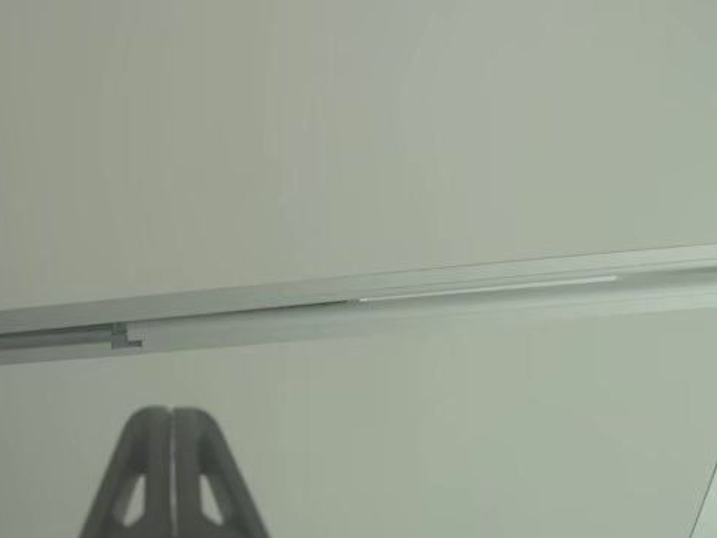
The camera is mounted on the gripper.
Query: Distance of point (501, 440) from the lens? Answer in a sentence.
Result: From the lens, point (501, 440) is about 86.1 cm away.
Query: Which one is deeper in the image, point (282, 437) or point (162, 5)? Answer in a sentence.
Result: For point (162, 5) versus point (282, 437), the deeper object is point (282, 437).
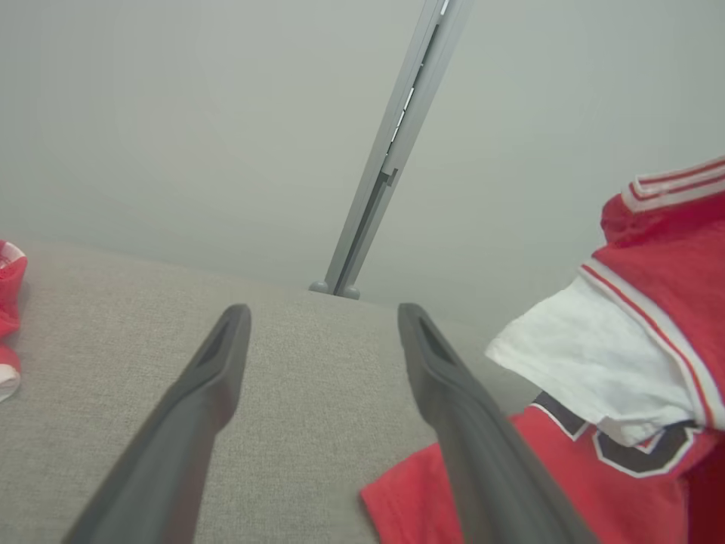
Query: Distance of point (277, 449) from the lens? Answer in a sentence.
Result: From the lens, point (277, 449) is about 22.4 cm away.
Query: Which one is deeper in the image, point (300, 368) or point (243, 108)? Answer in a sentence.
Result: For point (243, 108) versus point (300, 368), the deeper object is point (243, 108).
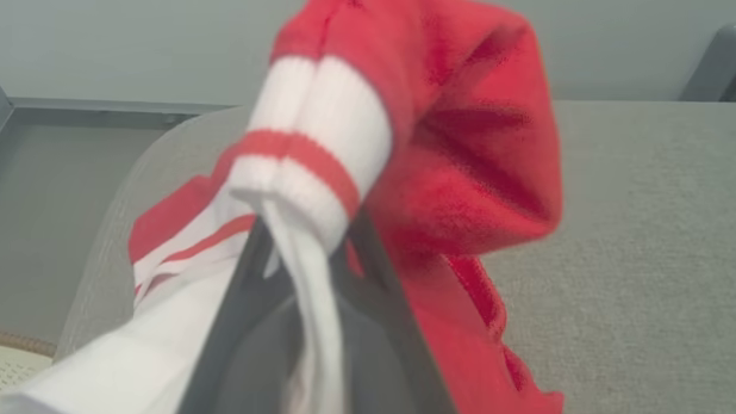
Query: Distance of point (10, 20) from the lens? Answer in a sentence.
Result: From the lens, point (10, 20) is about 64.8 cm away.
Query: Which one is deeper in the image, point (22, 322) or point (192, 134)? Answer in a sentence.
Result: For point (192, 134) versus point (22, 322), the deeper object is point (22, 322).
